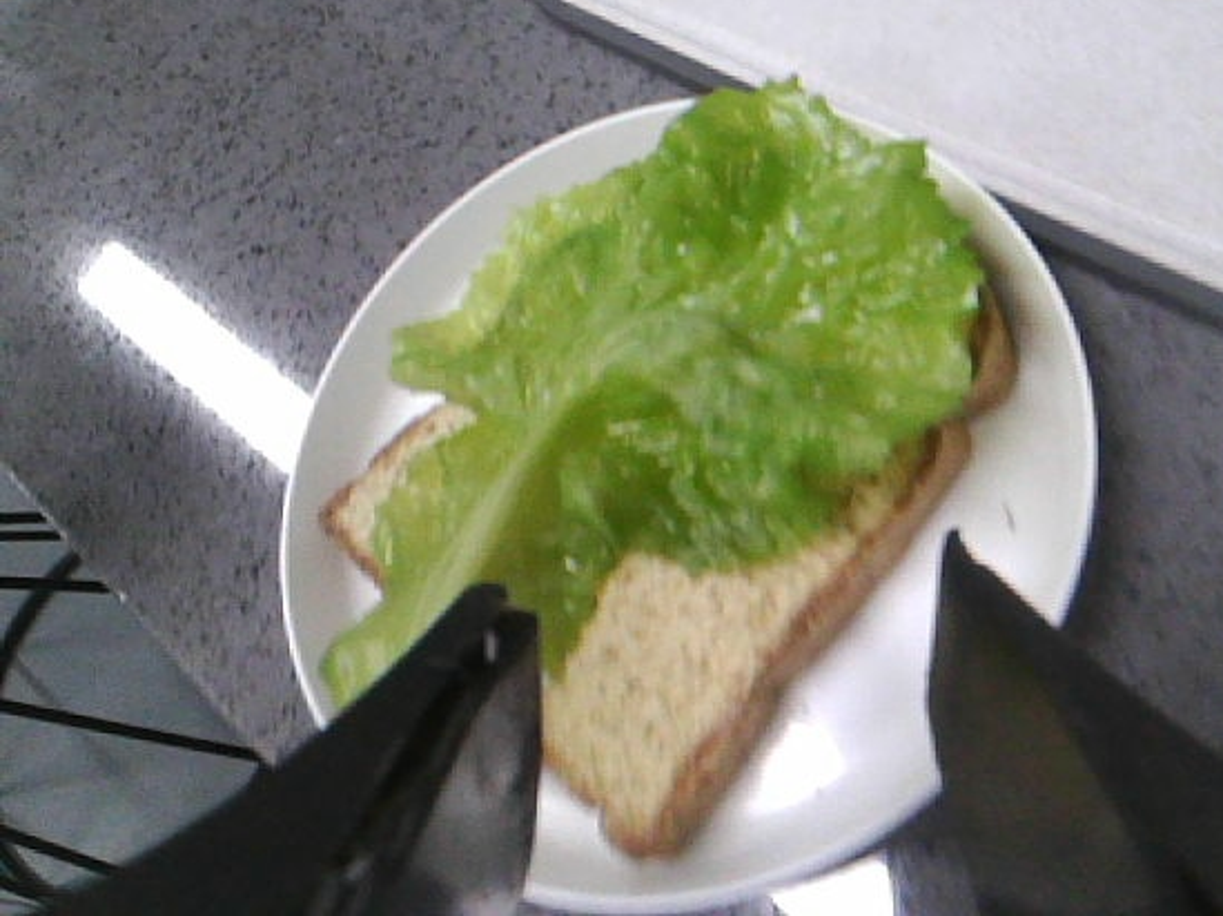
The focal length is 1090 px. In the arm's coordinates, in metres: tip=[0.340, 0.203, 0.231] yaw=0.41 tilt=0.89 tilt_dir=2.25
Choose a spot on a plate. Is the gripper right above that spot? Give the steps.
Plate: at (843, 765)
Spot straight below the gripper: (904, 771)
Gap right in the picture ≈ -0.013 m
Gap up in the picture ≈ 0.002 m
Picture right, in the arm's axes = (cos(yaw), sin(yaw)) = (cos(0.41), sin(0.41)) = (0.917, 0.399)
Picture up, in the arm's axes = (-sin(yaw), cos(yaw)) = (-0.399, 0.917)
Move = gap right × picture right + gap up × picture up = -0.013 × (0.917, 0.399) + 0.002 × (-0.399, 0.917) = (-0.013, -0.003) m
Goal = tip + move = (0.340, 0.203) + (-0.013, -0.003) = (0.327, 0.200) m
Distance to move = √((-0.013)² + (-0.003)²) = 0.013 m
Lined up (within 0.02 m)? 0.013 < 0.02, so yes
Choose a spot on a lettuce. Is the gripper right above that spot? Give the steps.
Lettuce: at (705, 337)
Spot straight below the gripper: (904, 771)
Gap right in the picture ≈ -0.025 m
Gap up in the picture ≈ 0.075 m
Picture right, in the arm's axes = (cos(yaw), sin(yaw)) = (cos(0.41), sin(0.41)) = (0.917, 0.399)
Picture up, in the arm's axes = (-sin(yaw), cos(yaw)) = (-0.399, 0.917)
Move = gap right × picture right + gap up × picture up = -0.025 × (0.917, 0.399) + 0.075 × (-0.399, 0.917) = (-0.053, 0.059) m
Goal = tip + move = (0.340, 0.203) + (-0.053, 0.059) = (0.287, 0.262) m
Distance to move = √((-0.053)² + 0.059²) = 0.079 m
Lined up (within 0.02 m)? 0.079 ≥ 0.02, so no
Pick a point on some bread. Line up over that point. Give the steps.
Bread: at (680, 665)
Spot straight below the gripper: (904, 771)
Gap right in the picture ≈ -0.040 m
Gap up in the picture ≈ 0.020 m
Picture right, in the arm's axes = (cos(yaw), sin(yaw)) = (cos(0.41), sin(0.41)) = (0.917, 0.399)
Picture up, in the arm's axes = (-sin(yaw), cos(yaw)) = (-0.399, 0.917)
Move = gap right × picture right + gap up × picture up = -0.040 × (0.917, 0.399) + 0.020 × (-0.399, 0.917) = (-0.045, 0.002) m
Goal = tip + move = (0.340, 0.203) + (-0.045, 0.002) = (0.295, 0.205) m
Distance to move = √((-0.045)² + 0.002²) = 0.045 m
Lined up already (within 0.02 m)? 0.045 ≥ 0.02, so no
